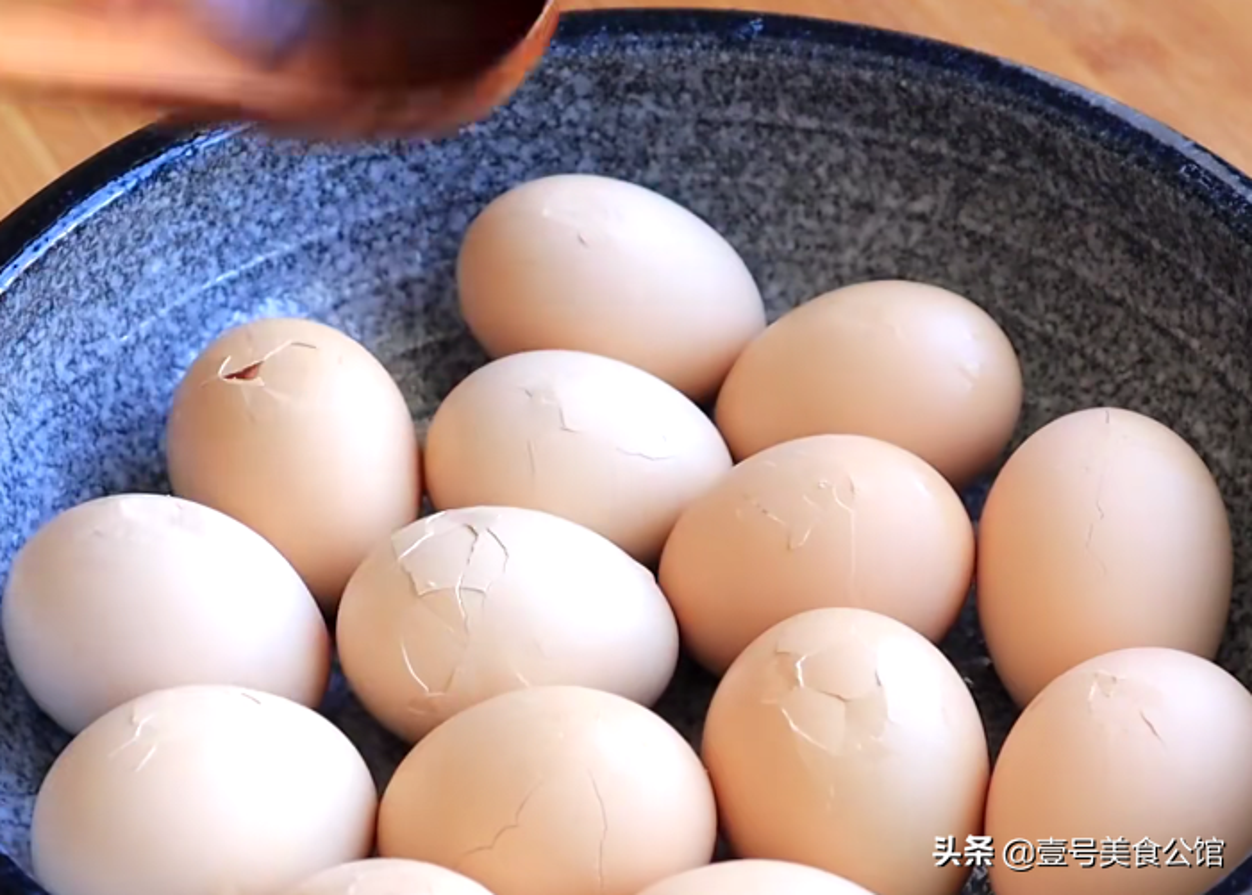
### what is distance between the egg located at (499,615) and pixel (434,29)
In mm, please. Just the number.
98

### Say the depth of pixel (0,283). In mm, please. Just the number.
429

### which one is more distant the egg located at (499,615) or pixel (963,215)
pixel (963,215)

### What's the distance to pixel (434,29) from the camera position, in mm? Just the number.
408

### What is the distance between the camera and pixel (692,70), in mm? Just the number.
481

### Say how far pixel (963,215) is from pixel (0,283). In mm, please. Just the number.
183

